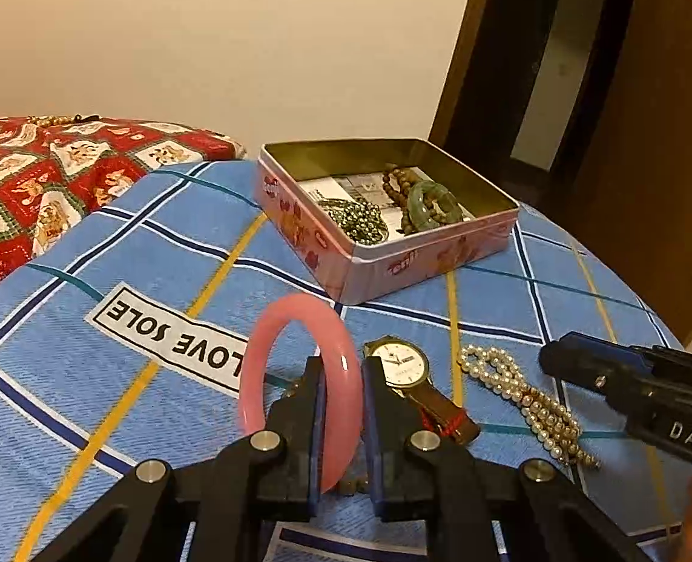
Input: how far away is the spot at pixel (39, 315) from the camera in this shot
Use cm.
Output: 14.7 centimetres
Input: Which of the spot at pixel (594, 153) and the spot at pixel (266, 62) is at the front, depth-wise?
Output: the spot at pixel (266, 62)
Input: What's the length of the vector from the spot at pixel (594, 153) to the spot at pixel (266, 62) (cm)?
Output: 146.8 centimetres
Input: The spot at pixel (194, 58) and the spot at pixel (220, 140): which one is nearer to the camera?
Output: the spot at pixel (220, 140)
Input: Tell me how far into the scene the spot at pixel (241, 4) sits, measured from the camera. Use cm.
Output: 99.8 centimetres
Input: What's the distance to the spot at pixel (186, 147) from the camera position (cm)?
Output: 42.2 centimetres
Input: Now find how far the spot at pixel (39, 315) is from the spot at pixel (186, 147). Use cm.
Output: 33.6 centimetres
